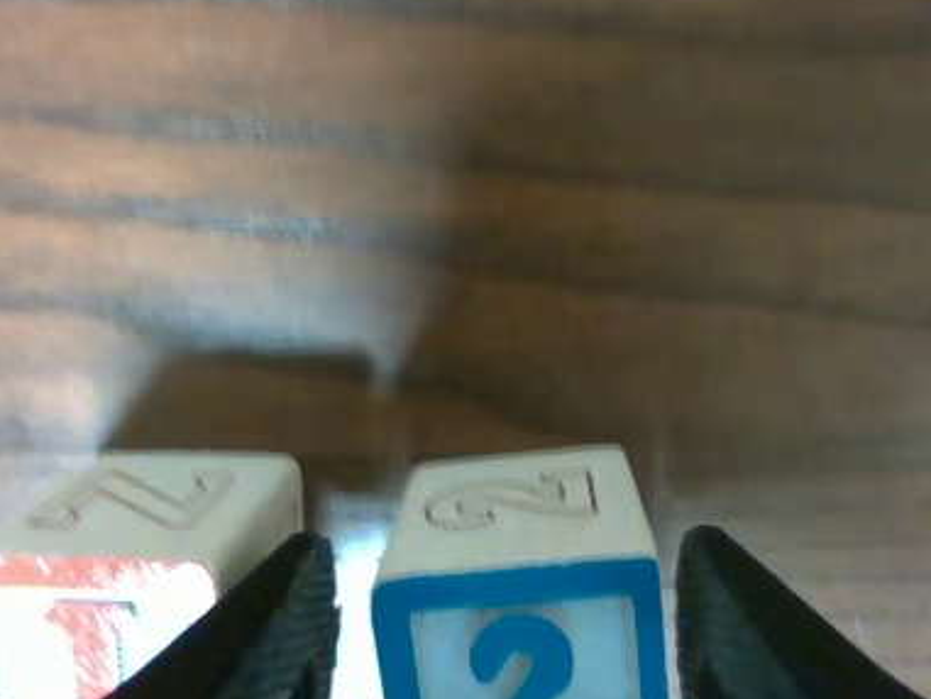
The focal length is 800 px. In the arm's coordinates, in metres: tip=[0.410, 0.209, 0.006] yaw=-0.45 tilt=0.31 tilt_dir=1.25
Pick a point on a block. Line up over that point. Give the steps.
Block: at (516, 590)
Where the gripper would land: (494, 593)
Error right in the picture: about 0.003 m
Error up in the picture: about 0.008 m
Picture right, in the arm's axes = (cos(yaw), sin(yaw)) = (cos(-0.45), sin(-0.45)) = (0.900, -0.435)
Picture up, in the arm's axes = (-sin(yaw), cos(yaw)) = (0.435, 0.900)
Move = error right * picture right + error up * picture up = 0.003 * (0.900, -0.435) + 0.008 * (0.435, 0.900) = (0.006, 0.006) m
New position = tip + move = (0.410, 0.209) + (0.006, 0.006) = (0.416, 0.215) m
Length of the move = sqrt(0.006^2 + 0.006^2) = 0.008 m
Lined up to begin with (within 0.02 m)? 0.008 < 0.02, so yes
